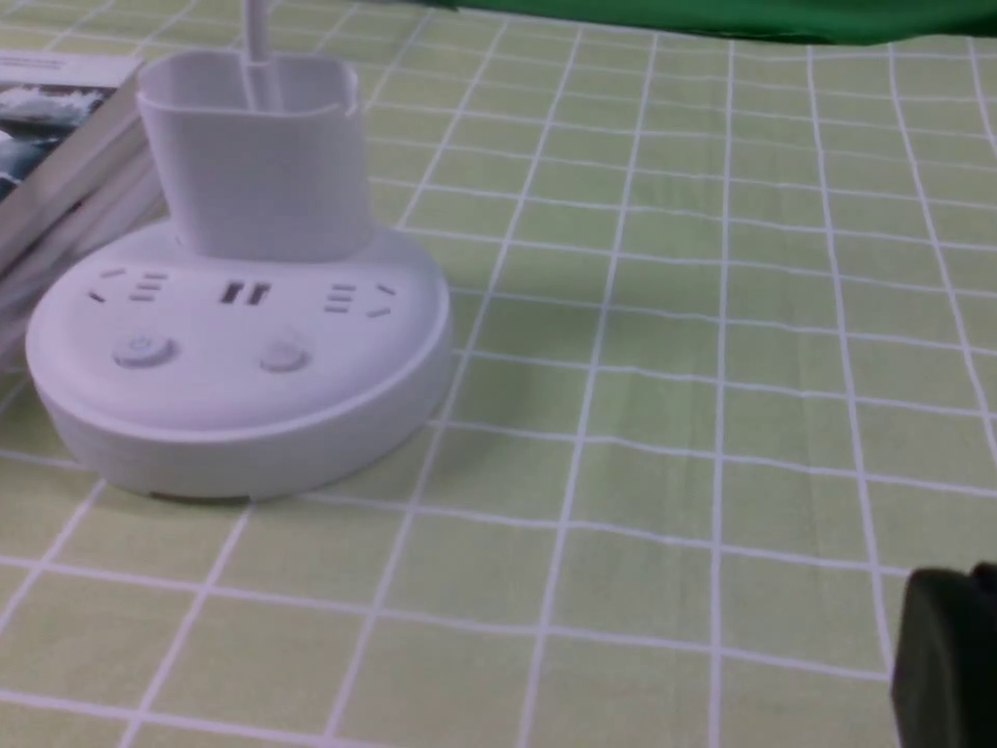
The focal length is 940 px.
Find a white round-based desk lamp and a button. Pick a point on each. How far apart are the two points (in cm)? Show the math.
White round-based desk lamp: pixel (239, 339), depth: about 30.1 cm
Button: pixel (142, 349), depth: about 29.1 cm
Gap in the image plane: about 2.6 cm
Depth gap = 30.1 - 29.1 = 1.0 cm
Distance = sqrt(gap in the image plane^2 + depth gap^2) = sqrt(2.6^2 + 1.0^2) = 2.8 cm
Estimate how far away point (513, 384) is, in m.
0.34
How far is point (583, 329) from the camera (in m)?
0.37
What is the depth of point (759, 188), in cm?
45.6
